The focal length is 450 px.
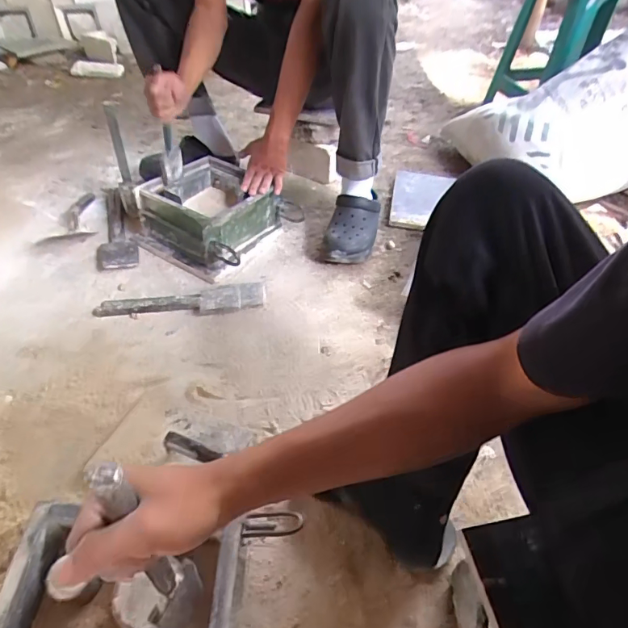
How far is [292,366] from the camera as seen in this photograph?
0.826 meters

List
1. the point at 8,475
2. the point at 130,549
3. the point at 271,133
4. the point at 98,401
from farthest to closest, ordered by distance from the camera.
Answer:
1. the point at 271,133
2. the point at 98,401
3. the point at 8,475
4. the point at 130,549

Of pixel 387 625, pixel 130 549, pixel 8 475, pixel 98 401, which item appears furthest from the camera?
pixel 98 401

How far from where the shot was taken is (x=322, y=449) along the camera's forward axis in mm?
345

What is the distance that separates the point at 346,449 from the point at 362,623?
14.04 inches

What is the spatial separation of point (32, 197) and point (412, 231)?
93.8cm

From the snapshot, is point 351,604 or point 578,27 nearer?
point 351,604

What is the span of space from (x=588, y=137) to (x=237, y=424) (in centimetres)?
114.5

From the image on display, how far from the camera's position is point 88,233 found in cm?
98.3

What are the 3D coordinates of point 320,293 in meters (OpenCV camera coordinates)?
(0.015, -0.044, 0.960)

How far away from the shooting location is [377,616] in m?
0.572

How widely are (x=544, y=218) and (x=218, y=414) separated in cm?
56.2

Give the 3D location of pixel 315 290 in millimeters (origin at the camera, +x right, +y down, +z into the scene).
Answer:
(3, -51, 969)

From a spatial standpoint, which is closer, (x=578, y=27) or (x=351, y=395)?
(x=351, y=395)

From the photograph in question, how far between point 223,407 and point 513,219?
53.9 centimetres

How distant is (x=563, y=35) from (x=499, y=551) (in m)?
1.587

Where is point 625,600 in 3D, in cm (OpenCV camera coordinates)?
(19.1, 17.6, 27.8)

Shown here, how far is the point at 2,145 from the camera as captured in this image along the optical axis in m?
1.318

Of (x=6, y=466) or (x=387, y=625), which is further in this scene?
(x=6, y=466)

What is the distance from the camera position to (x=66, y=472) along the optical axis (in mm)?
684

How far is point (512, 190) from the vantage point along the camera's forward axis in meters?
0.440

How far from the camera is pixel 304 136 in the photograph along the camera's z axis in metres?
1.147

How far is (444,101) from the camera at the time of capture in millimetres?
1858
